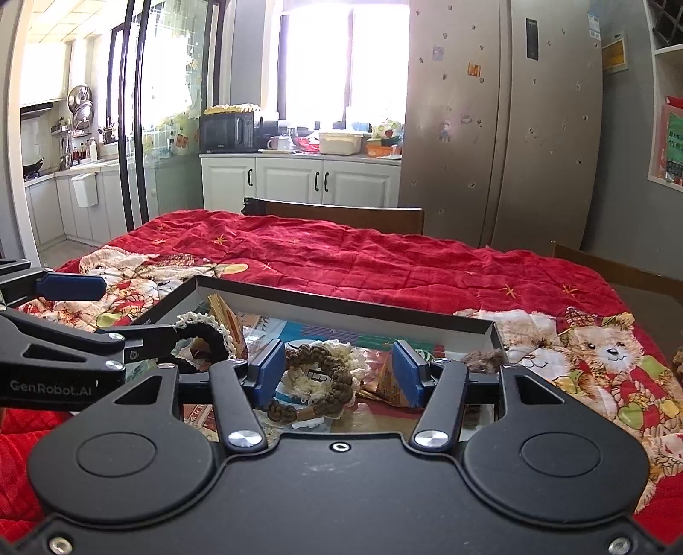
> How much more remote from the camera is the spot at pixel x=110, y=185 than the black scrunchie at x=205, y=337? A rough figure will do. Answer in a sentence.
Compared with the black scrunchie at x=205, y=337, the spot at pixel x=110, y=185 is farther from the lens by 185 centimetres.
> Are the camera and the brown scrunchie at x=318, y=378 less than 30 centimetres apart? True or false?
True.
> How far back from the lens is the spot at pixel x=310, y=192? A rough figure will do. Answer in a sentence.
Along the camera's viewing axis, the spot at pixel x=310, y=192 is 185 centimetres out.
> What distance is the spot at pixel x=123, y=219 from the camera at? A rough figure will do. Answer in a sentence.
The camera sees the spot at pixel x=123, y=219 at a depth of 215 centimetres.
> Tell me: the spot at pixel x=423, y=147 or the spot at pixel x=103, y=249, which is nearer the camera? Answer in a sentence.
When the spot at pixel x=423, y=147 and the spot at pixel x=103, y=249 are compared by distance to the camera, the closer is the spot at pixel x=103, y=249.
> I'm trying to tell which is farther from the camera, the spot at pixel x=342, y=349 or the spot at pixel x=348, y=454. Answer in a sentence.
Looking at the spot at pixel x=342, y=349 and the spot at pixel x=348, y=454, the one further back is the spot at pixel x=342, y=349.
